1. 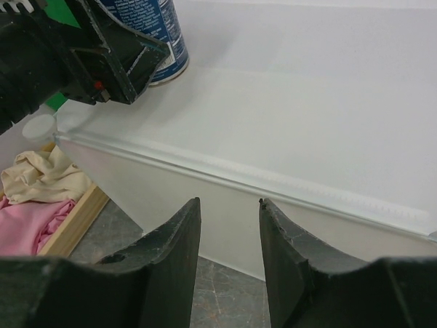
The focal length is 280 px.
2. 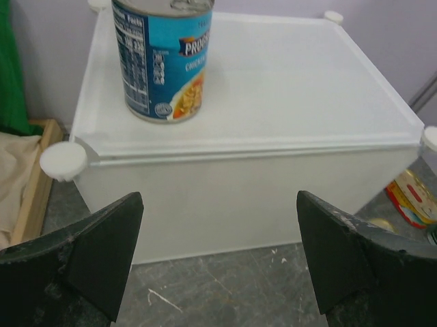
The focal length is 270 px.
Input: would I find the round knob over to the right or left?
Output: left
